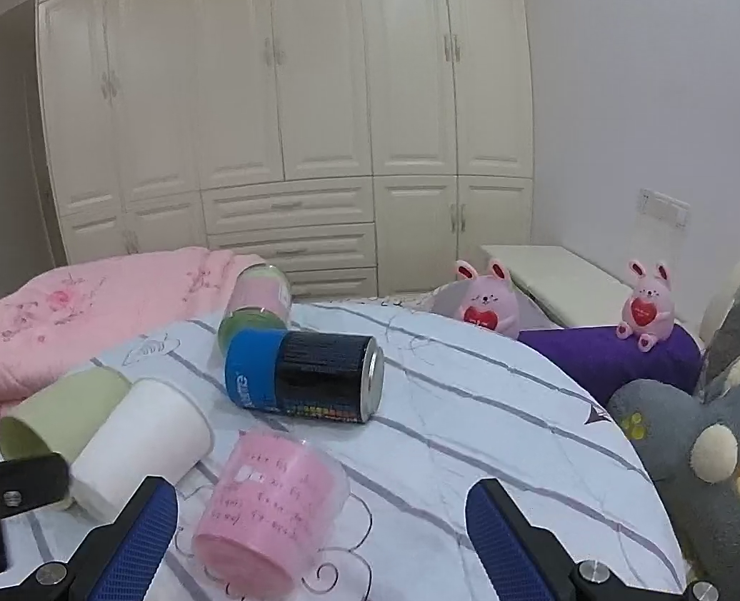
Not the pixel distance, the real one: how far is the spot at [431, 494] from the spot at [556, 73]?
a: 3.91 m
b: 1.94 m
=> b
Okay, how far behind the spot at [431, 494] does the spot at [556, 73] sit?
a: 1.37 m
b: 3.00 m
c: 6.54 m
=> a
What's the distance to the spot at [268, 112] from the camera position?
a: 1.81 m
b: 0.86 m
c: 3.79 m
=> a
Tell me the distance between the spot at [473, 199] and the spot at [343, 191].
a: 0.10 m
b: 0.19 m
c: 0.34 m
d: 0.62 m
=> d
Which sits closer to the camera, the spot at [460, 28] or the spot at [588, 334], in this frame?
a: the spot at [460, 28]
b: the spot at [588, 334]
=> b
